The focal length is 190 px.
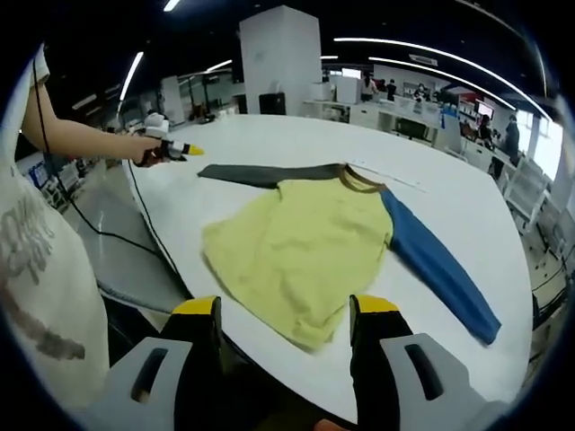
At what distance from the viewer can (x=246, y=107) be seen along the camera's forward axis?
318.5cm

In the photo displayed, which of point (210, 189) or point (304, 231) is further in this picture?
point (210, 189)

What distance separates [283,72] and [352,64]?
13.251 feet

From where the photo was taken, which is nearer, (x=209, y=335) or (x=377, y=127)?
(x=209, y=335)

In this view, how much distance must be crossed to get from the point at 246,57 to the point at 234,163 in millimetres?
3280

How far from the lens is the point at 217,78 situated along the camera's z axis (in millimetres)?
4817

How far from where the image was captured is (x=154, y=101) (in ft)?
12.982

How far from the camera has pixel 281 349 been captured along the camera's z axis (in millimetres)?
192

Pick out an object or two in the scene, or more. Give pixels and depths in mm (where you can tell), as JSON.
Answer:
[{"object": "white table", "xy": [466, 193]}, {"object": "blue sleeve", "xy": [440, 269], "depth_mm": 243}, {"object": "white T-shirt", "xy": [31, 269]}, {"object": "dark grey sleeve", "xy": [260, 172], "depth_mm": 554}, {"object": "black cable", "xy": [152, 229]}, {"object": "white pillar", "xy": [278, 58], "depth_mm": 2254}]

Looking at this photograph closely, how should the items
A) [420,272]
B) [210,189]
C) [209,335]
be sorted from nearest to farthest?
1. [209,335]
2. [420,272]
3. [210,189]

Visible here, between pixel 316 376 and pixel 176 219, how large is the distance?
1.411 feet

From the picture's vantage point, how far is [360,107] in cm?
199.5

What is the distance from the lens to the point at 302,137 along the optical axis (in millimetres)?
827

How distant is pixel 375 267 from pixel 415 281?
0.268 feet

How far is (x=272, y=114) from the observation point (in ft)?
8.626

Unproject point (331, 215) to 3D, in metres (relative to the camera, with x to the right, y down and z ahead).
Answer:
(0.094, 0.002, 0.381)

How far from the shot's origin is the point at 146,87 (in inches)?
138.01

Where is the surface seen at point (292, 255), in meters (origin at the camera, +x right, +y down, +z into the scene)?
(0.012, 0.067, 0.310)
